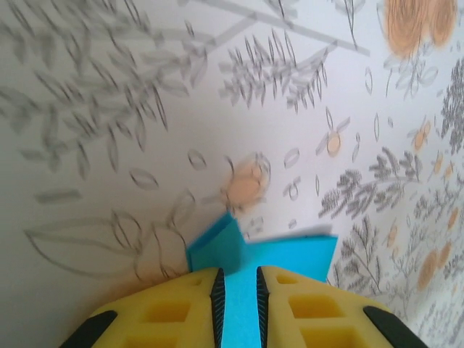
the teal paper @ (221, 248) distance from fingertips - 12 mm.
